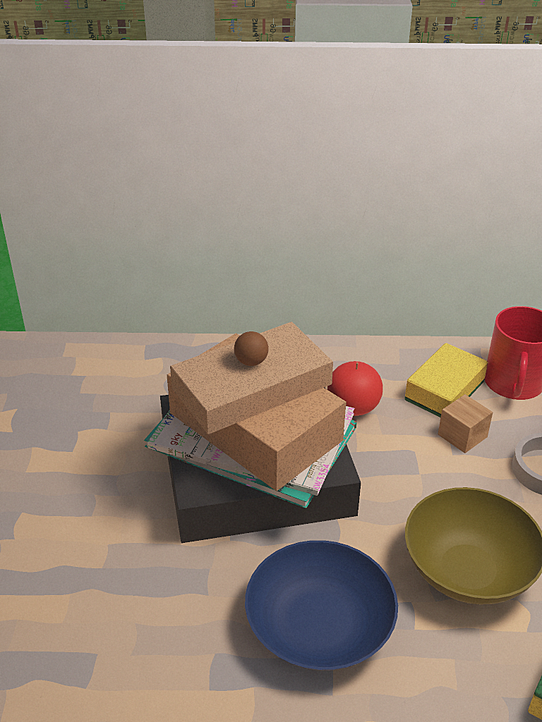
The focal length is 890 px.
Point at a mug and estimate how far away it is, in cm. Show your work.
Position in the image: (515, 357)
Opposite edges: (513, 307), (513, 398)
Apparent size = 398 - 307 = 91 px
Real size: about 13.5 cm
Distance from the camera = focal length * real size / apparent size = 890 * 13.5 / 91 = 132.0 cm
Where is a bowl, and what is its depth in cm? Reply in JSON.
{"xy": [474, 545], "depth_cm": 105.5}
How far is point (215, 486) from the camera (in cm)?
104.8
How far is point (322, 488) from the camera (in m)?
1.048
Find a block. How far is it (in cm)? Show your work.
Position in the image: (464, 423)
Opposite edges: (451, 443), (478, 402)
Apparent size = sqrt((478 - 451)^2 + (443 - 402)^2) = 49 px
Real size: about 6.6 cm
Distance from the camera = focal length * real size / apparent size = 890 * 6.6 / 49 = 119.9 cm
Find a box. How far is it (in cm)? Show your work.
Position in the image: (250, 388)
Opposite edges: (183, 402), (318, 348)
Apparent size = sqrt((318 - 183)^2 + (402 - 348)^2) = 145 px
Real size: about 17.3 cm
Distance from the camera = focal length * real size / apparent size = 890 * 17.3 / 145 = 106.2 cm
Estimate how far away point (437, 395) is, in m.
1.212
